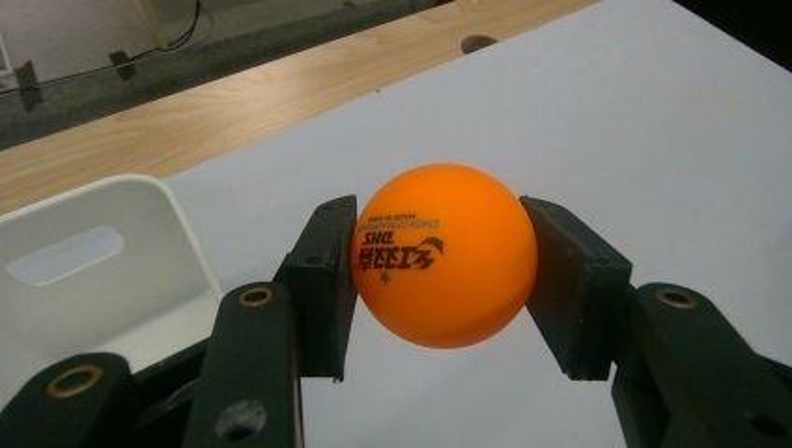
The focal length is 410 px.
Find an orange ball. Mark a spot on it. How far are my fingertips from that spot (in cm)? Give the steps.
Where the fingertips would meet: at (432, 231), depth ≈ 11.2 cm
Orange ball: at (443, 238), depth ≈ 8.2 cm
Forward = object depth - fingertip depth = 8.2 - 11.2 = -3.0 cm
Right of the fingertips ≈ 0.0 cm
Down from the fingertips ≈ 0.1 cm
Total distance = √(forward² + right² + down²) = √((-3.0)² + 0.0² + 0.1²) = 3.0 cm
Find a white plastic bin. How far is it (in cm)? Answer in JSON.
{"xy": [111, 290], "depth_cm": 20.1}
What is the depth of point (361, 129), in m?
0.32
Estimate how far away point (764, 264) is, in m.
0.29
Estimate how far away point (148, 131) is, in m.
0.33
